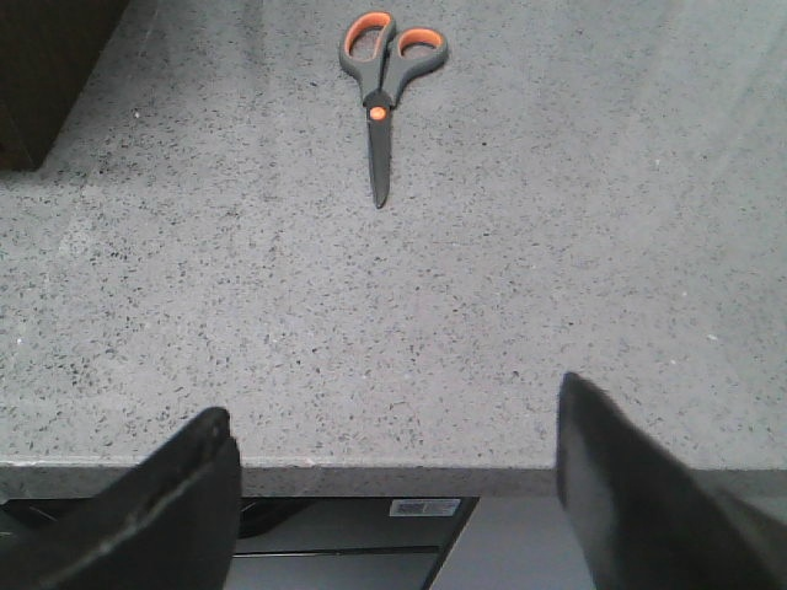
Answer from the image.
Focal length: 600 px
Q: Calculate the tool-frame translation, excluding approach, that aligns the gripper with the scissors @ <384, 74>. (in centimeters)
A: 1.0 left / 5.7 up
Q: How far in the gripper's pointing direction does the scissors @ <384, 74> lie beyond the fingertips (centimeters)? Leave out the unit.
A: 35.5
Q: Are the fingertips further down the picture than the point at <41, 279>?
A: yes
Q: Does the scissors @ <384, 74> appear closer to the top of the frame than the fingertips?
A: yes
